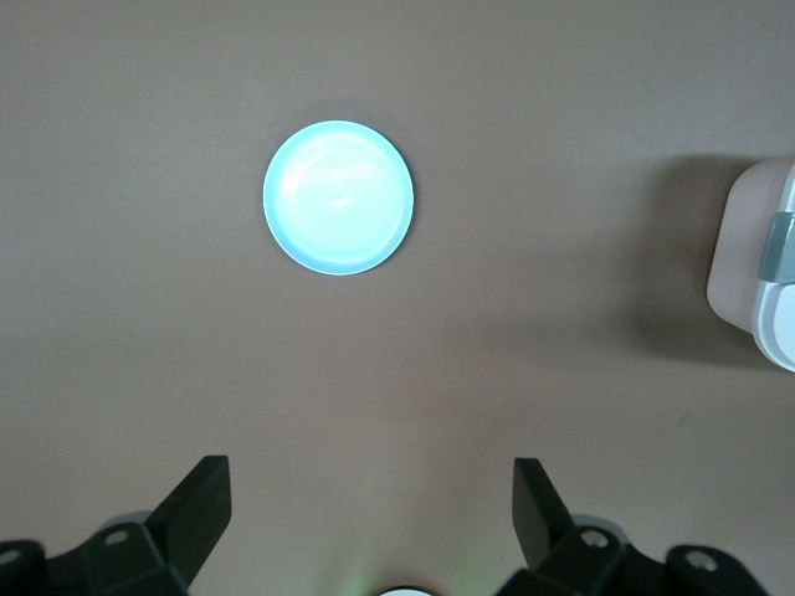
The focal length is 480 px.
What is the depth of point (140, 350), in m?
0.66
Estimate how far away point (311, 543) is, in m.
0.71
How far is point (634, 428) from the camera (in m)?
0.65
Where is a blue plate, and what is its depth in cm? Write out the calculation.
Pixel: (338, 193)
Endpoints: (338, 121), (338, 275)
Apparent size = 275 - 121 = 154 px
Actual size ~ 18.5 cm
Depth = focal length * actual size / apparent size = 480 * 18.5 / 154 = 57.7 cm
